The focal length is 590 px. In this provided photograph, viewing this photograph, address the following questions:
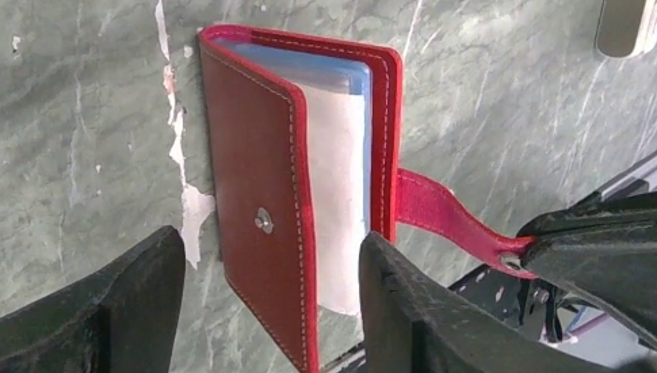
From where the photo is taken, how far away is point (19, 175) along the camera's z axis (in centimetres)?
18.3

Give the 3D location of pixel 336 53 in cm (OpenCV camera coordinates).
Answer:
(0.2, -4.2, 18.6)

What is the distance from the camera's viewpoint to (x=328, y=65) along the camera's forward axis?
0.597 feet

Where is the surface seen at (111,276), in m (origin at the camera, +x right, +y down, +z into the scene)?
(-0.039, 0.016, 0.104)

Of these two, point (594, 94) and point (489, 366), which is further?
point (594, 94)

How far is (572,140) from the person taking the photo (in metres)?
0.448

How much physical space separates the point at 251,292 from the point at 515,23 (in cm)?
22.4

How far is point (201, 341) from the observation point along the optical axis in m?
0.265

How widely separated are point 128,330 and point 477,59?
0.904ft

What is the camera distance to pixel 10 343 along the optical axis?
0.073 m

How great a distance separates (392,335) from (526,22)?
29.5cm

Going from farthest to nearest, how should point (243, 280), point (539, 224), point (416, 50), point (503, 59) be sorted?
point (503, 59), point (416, 50), point (243, 280), point (539, 224)

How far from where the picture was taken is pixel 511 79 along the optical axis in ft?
1.186

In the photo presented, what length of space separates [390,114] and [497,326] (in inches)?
4.09

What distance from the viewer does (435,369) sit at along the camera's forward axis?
0.243 ft

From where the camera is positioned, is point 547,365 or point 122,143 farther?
point 122,143

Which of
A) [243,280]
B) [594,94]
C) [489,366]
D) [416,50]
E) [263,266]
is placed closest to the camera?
[489,366]

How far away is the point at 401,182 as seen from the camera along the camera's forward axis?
0.640 ft

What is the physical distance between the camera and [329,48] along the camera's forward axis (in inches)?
7.37

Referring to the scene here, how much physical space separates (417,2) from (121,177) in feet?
0.531

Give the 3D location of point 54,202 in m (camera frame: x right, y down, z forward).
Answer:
(-0.094, 0.006, 0.194)

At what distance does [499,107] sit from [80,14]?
10.25 inches

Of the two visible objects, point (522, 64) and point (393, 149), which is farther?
point (522, 64)
